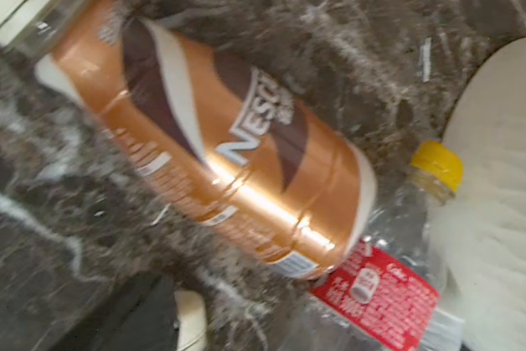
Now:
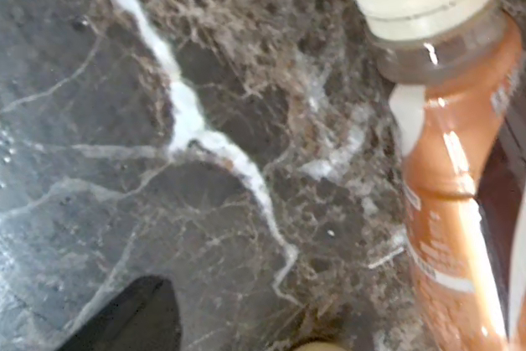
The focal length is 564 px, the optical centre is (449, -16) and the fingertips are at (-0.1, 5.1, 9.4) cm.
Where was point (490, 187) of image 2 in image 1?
[134, 83]
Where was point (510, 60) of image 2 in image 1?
[106, 8]
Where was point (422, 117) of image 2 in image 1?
[62, 72]
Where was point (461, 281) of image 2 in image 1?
[162, 157]
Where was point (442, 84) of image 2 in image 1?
[60, 44]
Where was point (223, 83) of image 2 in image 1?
out of view
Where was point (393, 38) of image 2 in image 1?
[11, 38]
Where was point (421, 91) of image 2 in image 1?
[49, 57]
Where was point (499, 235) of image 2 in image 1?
[160, 110]
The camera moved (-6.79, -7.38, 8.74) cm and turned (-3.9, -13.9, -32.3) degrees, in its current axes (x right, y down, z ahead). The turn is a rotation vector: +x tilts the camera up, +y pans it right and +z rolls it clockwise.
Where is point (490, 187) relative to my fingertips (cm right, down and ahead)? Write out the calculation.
Match in image 1: (134, 83)
Lens distortion: small
Corrected for the turn = (134, 83) rotated by (3.9, 13.9, 32.3) degrees = (295, -92)
Parallax in y = -92 - 187 = -279 px
Pixels from centre = -92 - (-16) = -76 px
Depth = (focal length * move down - pixels from centre * move ahead) / parallax = (564 * (-7.38) - (-76) * 8.74) / (-279) = (-4162.32 - (-664.24)) / (-279) = -3498.08 / (-279) = 12.5 cm
Right of the camera ≈ 0.9 cm
Down from the camera ≈ 4.2 cm
Offset = (right, down, depth) - fingertips = (0.9, 4.2, 12.5) - (-0.1, 5.1, 9.4) = (1.0, -0.9, 3.1) cm
Between the fingers? no
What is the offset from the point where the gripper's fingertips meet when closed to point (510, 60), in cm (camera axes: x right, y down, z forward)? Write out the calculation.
Match in image 1: (106, 8)
Lens distortion: small
Corrected for the turn = (106, 8) rotated by (3.9, 13.9, 32.3) degrees = (309, -163)
Parallax in y = -163 - 60 = -223 px
Pixels from centre = -163 - (-16) = -147 px
Depth = (focal length * move down - pixels from centre * move ahead) / parallax = (564 * (-7.38) - (-147) * 8.74) / (-223) = (-4162.32 - (-1284.78)) / (-223) = -2877.54 / (-223) = 12.9 cm
Right of the camera = (x - centre x) * depth / focal length = (510 - 449) * 12.9 / 564 = 1.4 cm
Down from the camera = (y - centre y) * depth / focal length = (60 - (-16)) * 12.9 / 564 = 1.7 cm
Offset = (right, down, depth) - fingertips = (1.4, 1.7, 12.9) - (-0.1, 5.1, 9.4) = (1.5, -3.4, 3.5) cm
Between the fingers? no
